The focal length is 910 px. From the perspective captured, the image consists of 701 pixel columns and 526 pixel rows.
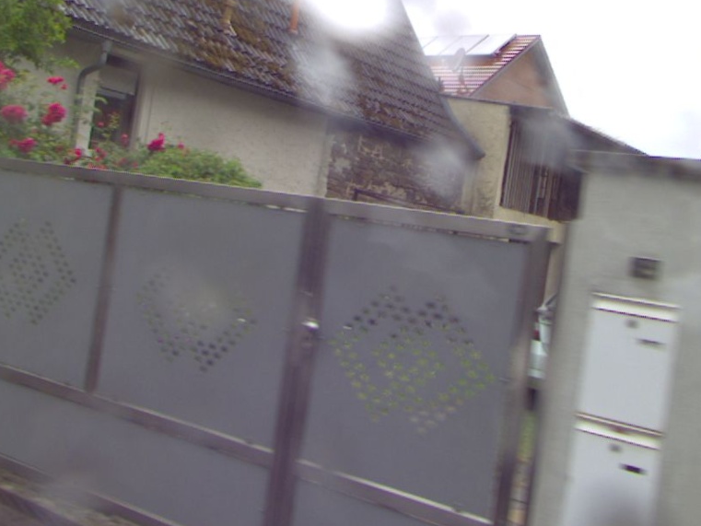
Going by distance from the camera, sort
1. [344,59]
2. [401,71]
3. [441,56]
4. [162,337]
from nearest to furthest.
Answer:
[162,337]
[344,59]
[401,71]
[441,56]

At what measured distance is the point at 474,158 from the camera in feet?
58.7

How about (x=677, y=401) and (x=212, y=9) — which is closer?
(x=677, y=401)

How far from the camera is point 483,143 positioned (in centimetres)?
1791

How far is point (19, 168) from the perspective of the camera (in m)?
5.74

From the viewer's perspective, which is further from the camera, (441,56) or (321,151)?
(441,56)

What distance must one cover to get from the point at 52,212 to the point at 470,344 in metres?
2.45

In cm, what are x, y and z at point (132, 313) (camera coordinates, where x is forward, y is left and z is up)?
(435, 104, -23)

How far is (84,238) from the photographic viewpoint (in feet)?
15.0

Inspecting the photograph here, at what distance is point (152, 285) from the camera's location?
4312mm

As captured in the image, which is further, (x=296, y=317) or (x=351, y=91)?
(x=351, y=91)

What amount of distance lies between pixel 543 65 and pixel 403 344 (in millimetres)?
34645

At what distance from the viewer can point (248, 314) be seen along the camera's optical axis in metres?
3.94

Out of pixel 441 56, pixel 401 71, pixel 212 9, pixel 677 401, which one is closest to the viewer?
pixel 677 401

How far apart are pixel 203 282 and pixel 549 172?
1596 cm

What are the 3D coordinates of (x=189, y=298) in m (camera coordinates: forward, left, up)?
(4.15, 0.73, -0.16)

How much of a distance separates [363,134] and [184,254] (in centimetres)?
1149

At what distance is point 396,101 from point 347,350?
1364 centimetres

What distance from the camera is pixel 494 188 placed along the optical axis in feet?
58.0

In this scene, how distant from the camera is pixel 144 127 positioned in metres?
12.2

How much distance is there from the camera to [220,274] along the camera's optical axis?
3.98 metres

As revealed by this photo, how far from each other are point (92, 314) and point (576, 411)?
635 centimetres

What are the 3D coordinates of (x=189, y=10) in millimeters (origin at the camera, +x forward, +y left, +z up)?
(13019, 2328, 3507)
